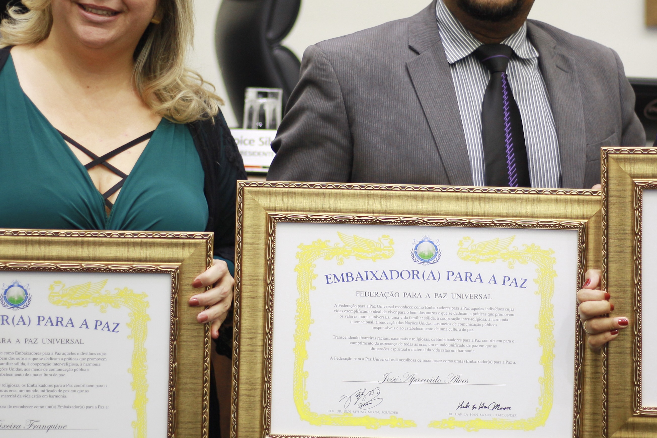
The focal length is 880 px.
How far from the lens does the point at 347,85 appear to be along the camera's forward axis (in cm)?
128

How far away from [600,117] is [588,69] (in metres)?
0.09

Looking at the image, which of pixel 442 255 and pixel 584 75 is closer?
pixel 442 255

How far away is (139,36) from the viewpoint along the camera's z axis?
1367 millimetres

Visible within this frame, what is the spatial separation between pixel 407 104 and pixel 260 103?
46.4 inches

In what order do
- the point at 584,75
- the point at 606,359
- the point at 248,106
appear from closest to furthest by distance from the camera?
1. the point at 606,359
2. the point at 584,75
3. the point at 248,106

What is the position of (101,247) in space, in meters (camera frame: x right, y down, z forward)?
(-0.29, 0.04, 1.15)

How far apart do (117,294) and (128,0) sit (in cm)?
43

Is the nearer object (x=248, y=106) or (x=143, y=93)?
(x=143, y=93)

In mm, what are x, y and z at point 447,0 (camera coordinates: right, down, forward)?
(183, -336, 1327)

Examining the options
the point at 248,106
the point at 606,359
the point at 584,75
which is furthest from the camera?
the point at 248,106

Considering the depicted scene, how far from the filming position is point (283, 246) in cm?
116

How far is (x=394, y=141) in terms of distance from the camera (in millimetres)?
1256

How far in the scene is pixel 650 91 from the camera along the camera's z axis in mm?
2164

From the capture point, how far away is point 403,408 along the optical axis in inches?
45.2

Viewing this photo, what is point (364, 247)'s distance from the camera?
1.14m

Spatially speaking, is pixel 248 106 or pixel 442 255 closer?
pixel 442 255

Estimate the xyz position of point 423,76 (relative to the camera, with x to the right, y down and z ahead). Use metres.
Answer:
(0.14, -0.21, 1.28)

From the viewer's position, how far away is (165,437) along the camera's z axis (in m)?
1.19

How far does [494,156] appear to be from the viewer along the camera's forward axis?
1.26 metres

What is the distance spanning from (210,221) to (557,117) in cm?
55

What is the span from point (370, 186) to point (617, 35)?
3344mm

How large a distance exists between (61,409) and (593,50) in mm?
946
